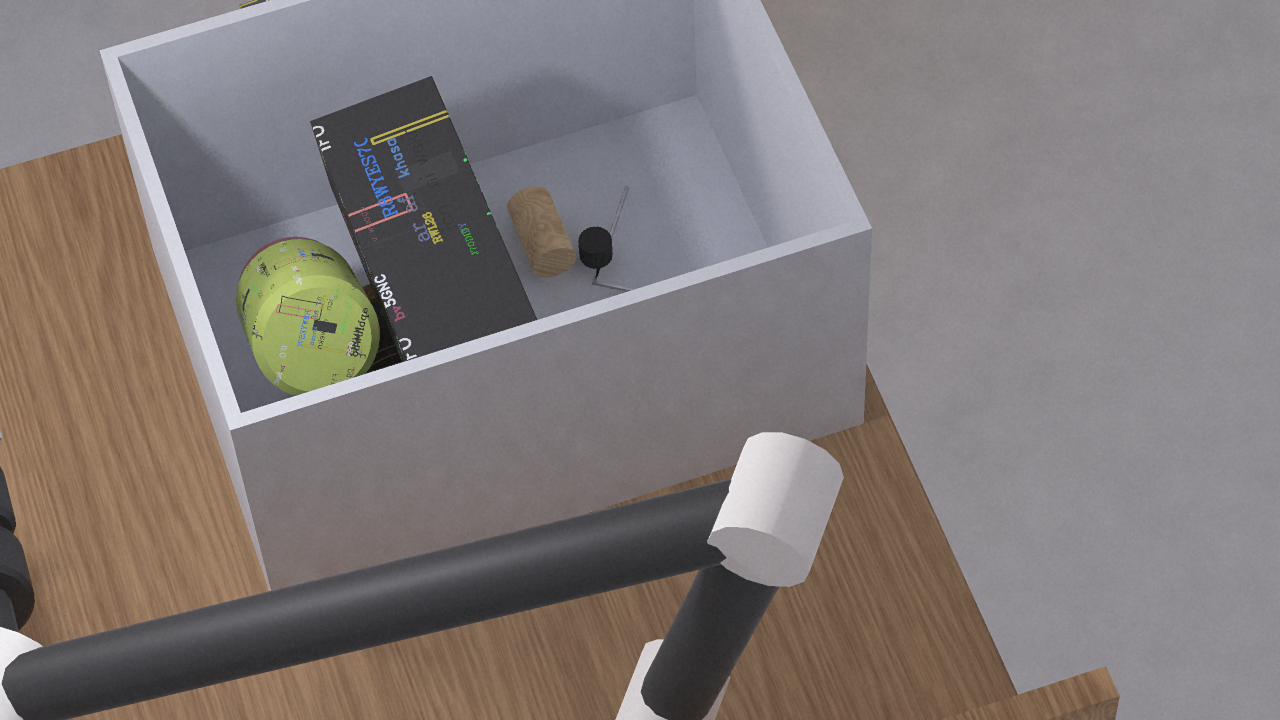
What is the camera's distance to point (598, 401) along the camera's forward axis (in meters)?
2.051

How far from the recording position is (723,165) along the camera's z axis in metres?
2.299

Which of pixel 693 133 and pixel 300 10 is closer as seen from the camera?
pixel 300 10

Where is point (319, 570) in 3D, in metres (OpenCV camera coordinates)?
(-0.201, 0.132, 2.097)

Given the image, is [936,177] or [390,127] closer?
[390,127]

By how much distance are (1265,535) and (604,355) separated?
107.7 centimetres

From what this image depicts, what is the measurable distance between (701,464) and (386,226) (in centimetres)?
26.7

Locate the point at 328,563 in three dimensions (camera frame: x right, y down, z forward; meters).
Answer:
(-0.195, 0.127, 2.094)

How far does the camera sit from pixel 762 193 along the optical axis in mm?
2224

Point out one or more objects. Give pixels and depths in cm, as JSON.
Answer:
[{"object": "jar", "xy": [306, 315], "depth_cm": 201.6}, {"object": "box", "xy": [420, 221], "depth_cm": 205.0}]

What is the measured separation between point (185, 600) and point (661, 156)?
458mm

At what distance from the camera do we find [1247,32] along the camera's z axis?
321.8 cm

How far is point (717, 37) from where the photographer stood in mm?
2210

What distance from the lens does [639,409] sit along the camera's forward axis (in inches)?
81.68

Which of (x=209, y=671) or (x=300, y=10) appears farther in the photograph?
(x=300, y=10)

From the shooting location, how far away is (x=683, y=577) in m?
2.126

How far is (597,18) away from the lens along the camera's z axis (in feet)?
7.304

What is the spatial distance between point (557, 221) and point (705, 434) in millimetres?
208
